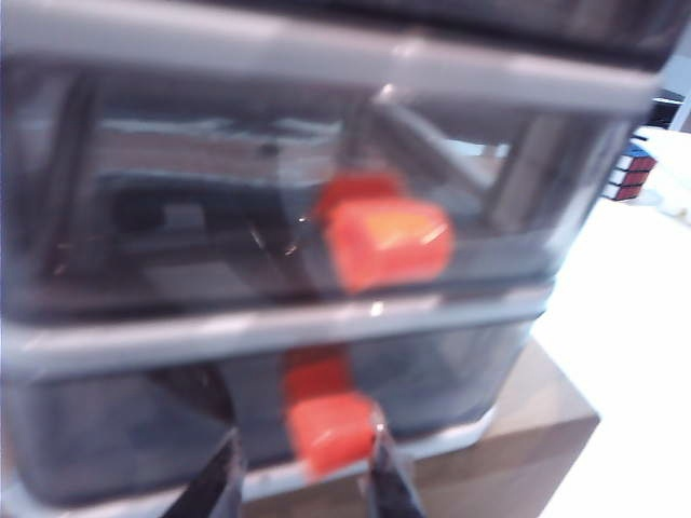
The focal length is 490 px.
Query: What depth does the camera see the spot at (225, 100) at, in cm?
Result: Around 8.1 centimetres
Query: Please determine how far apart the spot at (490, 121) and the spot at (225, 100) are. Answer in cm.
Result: Around 5.1 centimetres
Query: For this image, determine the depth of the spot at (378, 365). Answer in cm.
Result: Around 12.2 centimetres
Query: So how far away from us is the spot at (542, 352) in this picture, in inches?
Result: Around 7.6 inches
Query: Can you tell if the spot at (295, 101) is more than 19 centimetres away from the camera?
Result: Nope
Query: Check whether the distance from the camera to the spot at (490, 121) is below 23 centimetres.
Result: Yep
